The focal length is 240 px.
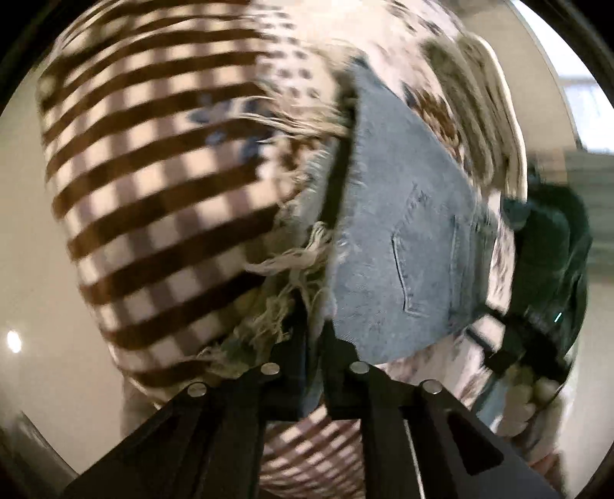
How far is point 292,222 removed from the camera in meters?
0.145
